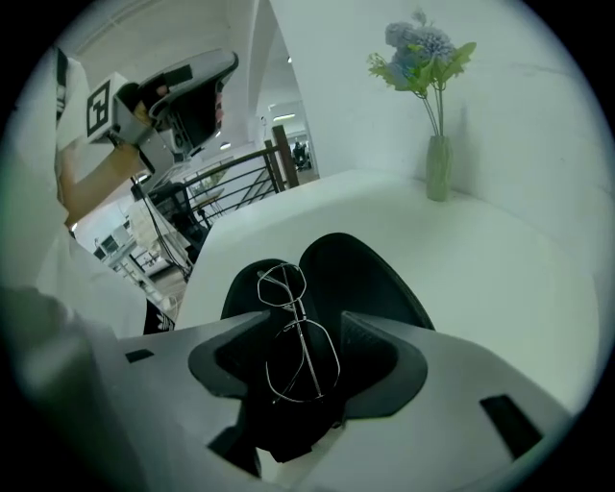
Give me the depth of pixel (x=295, y=115). -> 159.0 in
Next, the distance between pixel (x=421, y=171) and pixel (x=300, y=189). -> 14.8 in
How far is pixel (x=295, y=115) from pixel (x=176, y=243)? -> 212.3 in
Quick sanity check: pixel (x=300, y=189) more than 30 in out from the camera? Answer yes or no. -> No
What's the range from the camera to pixel (x=417, y=292)? -> 4.5 in
Is pixel (x=337, y=201) nearer to the camera than pixel (x=338, y=111), or the other way round? -> Pixel (x=337, y=201)
